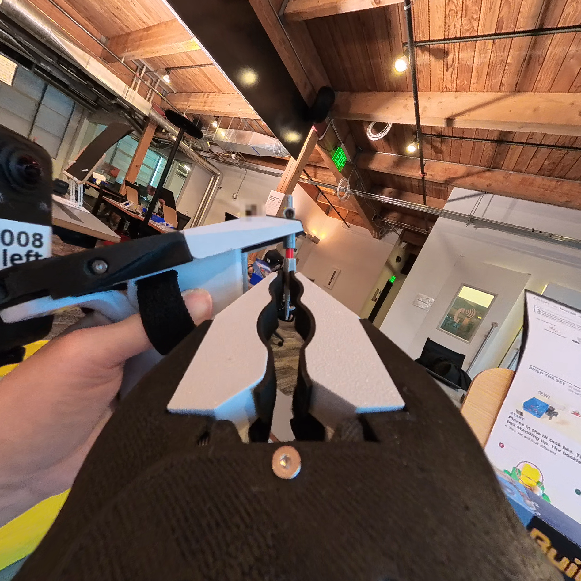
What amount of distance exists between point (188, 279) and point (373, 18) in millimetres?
3478

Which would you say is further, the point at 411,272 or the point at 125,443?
the point at 411,272

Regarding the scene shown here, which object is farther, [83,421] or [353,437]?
[83,421]

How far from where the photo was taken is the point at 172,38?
3.428m

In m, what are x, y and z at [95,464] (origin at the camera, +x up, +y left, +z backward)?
(-0.038, 0.042, -0.054)

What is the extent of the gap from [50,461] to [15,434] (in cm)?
2.1

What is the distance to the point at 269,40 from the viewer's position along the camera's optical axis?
2.453m

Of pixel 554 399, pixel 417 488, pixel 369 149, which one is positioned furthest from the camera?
pixel 369 149

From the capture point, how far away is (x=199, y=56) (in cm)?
399.1

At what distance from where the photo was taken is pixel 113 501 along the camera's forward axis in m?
0.045

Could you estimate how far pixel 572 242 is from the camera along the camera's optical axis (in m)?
3.213

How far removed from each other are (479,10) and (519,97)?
885 millimetres

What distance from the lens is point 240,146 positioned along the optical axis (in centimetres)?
470.4

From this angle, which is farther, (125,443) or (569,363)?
(569,363)

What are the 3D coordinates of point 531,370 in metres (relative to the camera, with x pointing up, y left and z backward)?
(-0.122, -0.371, -0.380)

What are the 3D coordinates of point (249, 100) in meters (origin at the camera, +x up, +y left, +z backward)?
(1.978, 0.425, -2.576)

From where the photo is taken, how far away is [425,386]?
6.9 cm

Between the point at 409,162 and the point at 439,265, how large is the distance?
1.763m

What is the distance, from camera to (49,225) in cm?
15.5

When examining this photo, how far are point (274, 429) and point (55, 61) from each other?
802.9 centimetres

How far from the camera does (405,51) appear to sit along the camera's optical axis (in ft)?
7.944

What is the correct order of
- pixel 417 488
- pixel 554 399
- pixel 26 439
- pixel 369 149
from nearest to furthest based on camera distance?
pixel 417 488 < pixel 26 439 < pixel 554 399 < pixel 369 149
